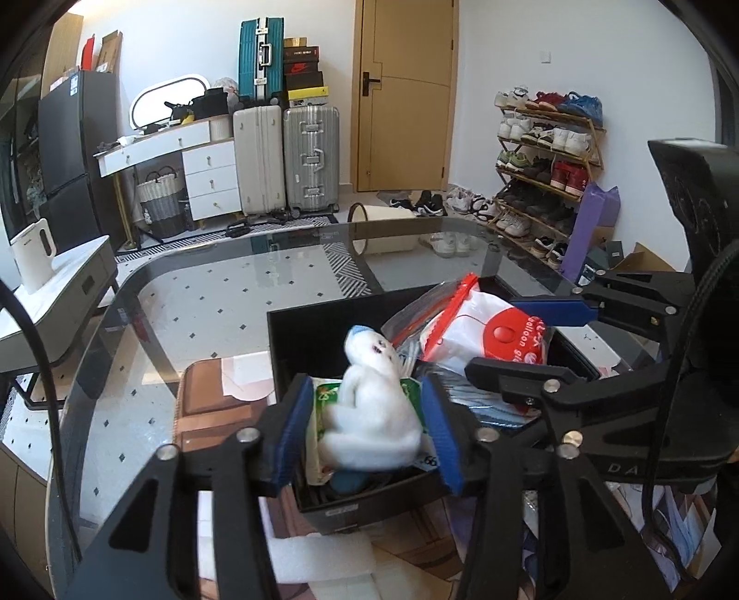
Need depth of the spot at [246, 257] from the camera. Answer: The camera is 0.40 m from the spot at [246, 257].
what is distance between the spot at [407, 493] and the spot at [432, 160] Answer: approx 2.67 m
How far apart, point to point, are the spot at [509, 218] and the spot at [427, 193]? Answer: Close to 0.61 m.
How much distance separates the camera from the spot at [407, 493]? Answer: Maybe 0.10 m.
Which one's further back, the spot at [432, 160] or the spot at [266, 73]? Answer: The spot at [432, 160] is more distant.
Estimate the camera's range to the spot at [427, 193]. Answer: The spot at [427, 193] sits about 1.90 m away.
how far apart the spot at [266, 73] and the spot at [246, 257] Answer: I get 1.57 m.
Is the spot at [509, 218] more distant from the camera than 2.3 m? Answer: Nope
